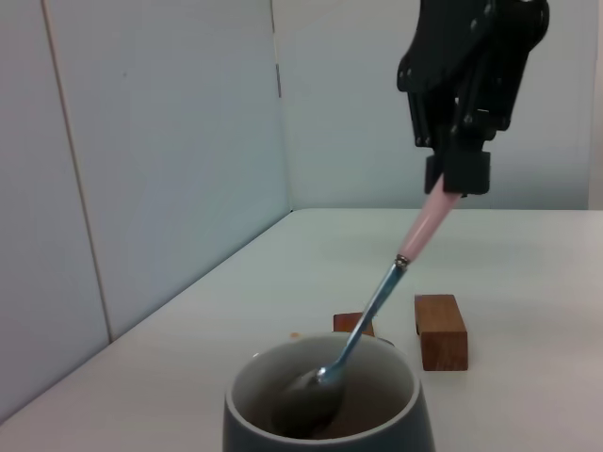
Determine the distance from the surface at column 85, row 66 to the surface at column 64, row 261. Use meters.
0.151 metres
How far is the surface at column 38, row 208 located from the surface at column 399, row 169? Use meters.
0.488 metres
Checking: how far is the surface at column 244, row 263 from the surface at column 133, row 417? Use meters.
0.273 metres
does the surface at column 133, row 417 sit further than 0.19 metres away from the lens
Yes
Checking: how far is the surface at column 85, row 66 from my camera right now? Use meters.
0.446 metres
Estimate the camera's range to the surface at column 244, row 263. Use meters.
0.629 metres
